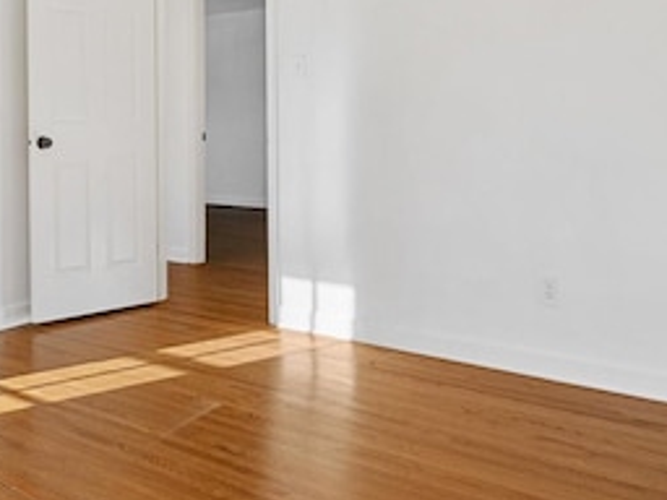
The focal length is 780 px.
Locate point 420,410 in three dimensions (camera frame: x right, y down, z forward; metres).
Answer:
(0.30, 0.59, 3.25)

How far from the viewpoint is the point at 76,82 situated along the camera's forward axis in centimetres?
421

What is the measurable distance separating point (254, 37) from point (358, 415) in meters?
7.25

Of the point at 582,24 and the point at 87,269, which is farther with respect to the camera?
the point at 87,269

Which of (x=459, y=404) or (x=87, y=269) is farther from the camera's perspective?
(x=87, y=269)

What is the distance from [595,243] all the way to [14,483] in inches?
98.1

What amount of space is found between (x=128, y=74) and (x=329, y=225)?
1.55 metres

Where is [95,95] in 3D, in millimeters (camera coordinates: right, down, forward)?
(-1395, -906, 4316)

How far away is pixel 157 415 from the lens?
3.01 metres

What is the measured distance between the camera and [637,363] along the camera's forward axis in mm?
3557

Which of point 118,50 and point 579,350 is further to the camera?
point 118,50

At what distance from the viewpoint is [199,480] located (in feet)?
8.20

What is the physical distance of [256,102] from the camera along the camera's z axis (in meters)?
9.84

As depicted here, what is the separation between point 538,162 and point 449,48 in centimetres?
66

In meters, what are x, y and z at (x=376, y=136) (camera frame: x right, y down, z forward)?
(0.19, -0.58, 3.99)

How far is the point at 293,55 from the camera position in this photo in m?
4.15

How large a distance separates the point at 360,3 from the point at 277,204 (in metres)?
1.15

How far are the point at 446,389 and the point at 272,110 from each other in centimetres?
169

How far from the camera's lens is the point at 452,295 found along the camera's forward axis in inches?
154

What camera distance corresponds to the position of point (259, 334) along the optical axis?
4.22 m

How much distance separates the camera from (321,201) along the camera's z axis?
418cm
